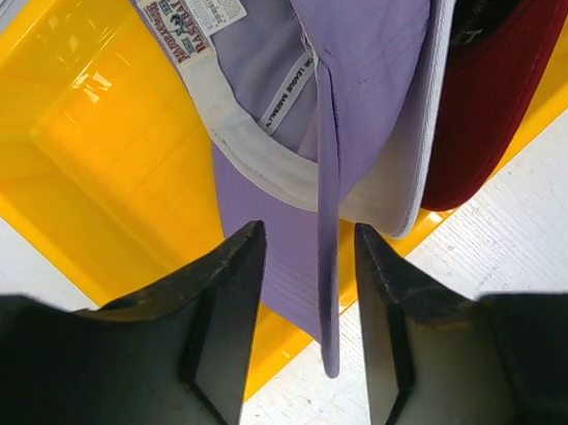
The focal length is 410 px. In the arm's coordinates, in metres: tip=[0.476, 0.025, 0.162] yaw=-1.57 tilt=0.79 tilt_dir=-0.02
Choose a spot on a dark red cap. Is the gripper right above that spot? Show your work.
Dark red cap: pixel (481, 90)
Where the gripper would land: (311, 203)
Offset right in the picture ~ 0.078 m
Offset up in the picture ~ 0.058 m
Picture right, in the arm's axes = (cos(yaw), sin(yaw)) = (cos(-1.57), sin(-1.57)) = (0.001, -1.000)
Picture up, in the arm's axes = (-sin(yaw), cos(yaw)) = (1.000, 0.001)
Move = offset right * picture right + offset up * picture up = 0.078 * (0.001, -1.000) + 0.058 * (1.000, 0.001) = (0.058, -0.078) m
New position = tip + move = (0.476, 0.025) + (0.058, -0.078) = (0.534, -0.053) m
Length of the move = sqrt(0.058**2 + (-0.078)**2) = 0.097 m
Lined up (within 0.02 m)? 0.097 >= 0.02, so no
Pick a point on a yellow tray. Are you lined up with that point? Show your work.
Yellow tray: pixel (107, 185)
Where the gripper would land: (311, 203)
Offset right in the picture ~ -0.150 m
Offset up in the picture ~ 0.002 m
Picture right, in the arm's axes = (cos(yaw), sin(yaw)) = (cos(-1.57), sin(-1.57)) = (0.001, -1.000)
Picture up, in the arm's axes = (-sin(yaw), cos(yaw)) = (1.000, 0.001)
Move = offset right * picture right + offset up * picture up = -0.150 * (0.001, -1.000) + 0.002 * (1.000, 0.001) = (0.002, 0.150) m
New position = tip + move = (0.476, 0.025) + (0.002, 0.150) = (0.478, 0.175) m
Length of the move = sqrt(0.002**2 + 0.150**2) = 0.150 m
Lined up (within 0.02 m)? 0.150 >= 0.02, so no
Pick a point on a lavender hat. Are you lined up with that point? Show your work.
Lavender hat: pixel (291, 33)
Where the gripper would land: (311, 203)
Offset right in the picture ~ -0.013 m
Offset up in the picture ~ 0.102 m
Picture right, in the arm's axes = (cos(yaw), sin(yaw)) = (cos(-1.57), sin(-1.57)) = (0.001, -1.000)
Picture up, in the arm's axes = (-sin(yaw), cos(yaw)) = (1.000, 0.001)
Move = offset right * picture right + offset up * picture up = -0.013 * (0.001, -1.000) + 0.102 * (1.000, 0.001) = (0.102, 0.013) m
New position = tip + move = (0.476, 0.025) + (0.102, 0.013) = (0.578, 0.038) m
Length of the move = sqrt(0.102**2 + 0.013**2) = 0.103 m
Lined up (within 0.02 m)? 0.103 >= 0.02, so no
